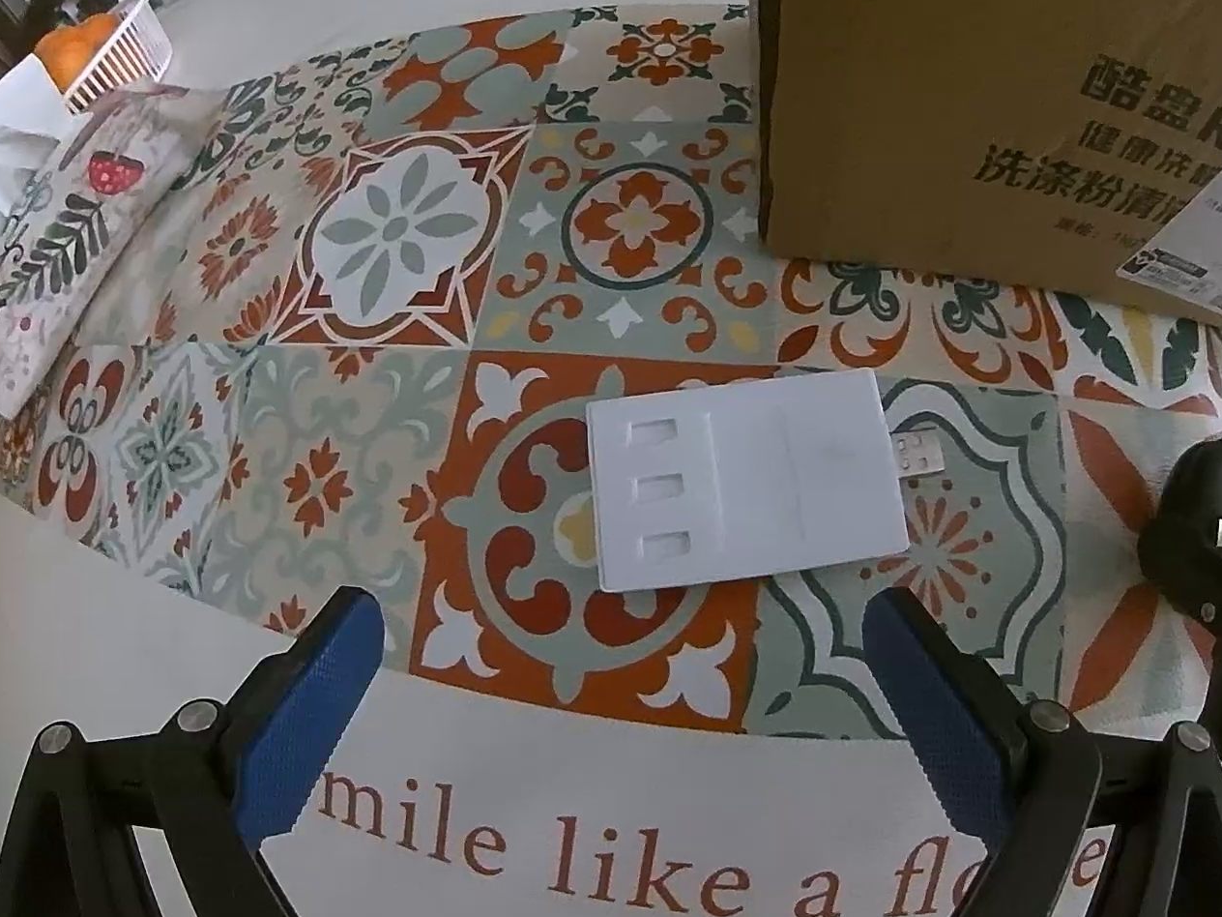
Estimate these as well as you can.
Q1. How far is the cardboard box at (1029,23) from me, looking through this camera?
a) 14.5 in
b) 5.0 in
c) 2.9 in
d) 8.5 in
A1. c) 2.9 in

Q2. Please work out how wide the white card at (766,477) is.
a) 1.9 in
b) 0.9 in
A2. a) 1.9 in

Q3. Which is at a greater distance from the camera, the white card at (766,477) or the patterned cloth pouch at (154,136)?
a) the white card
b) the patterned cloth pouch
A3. b) the patterned cloth pouch

